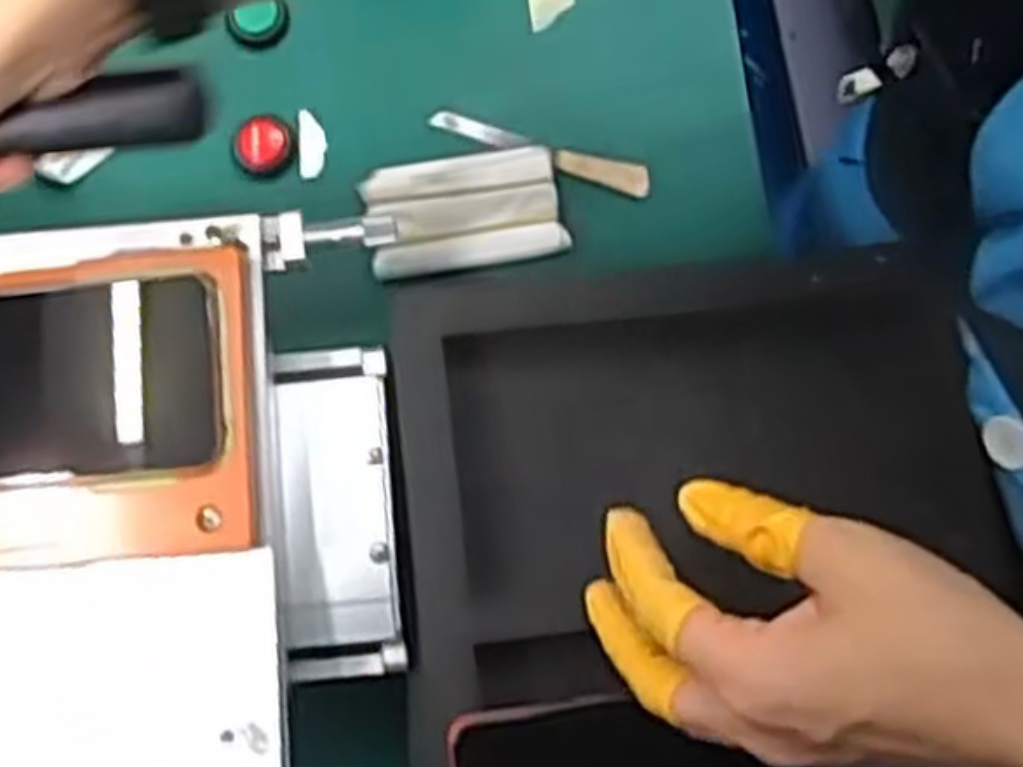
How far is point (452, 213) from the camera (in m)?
0.630
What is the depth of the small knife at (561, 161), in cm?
65.6
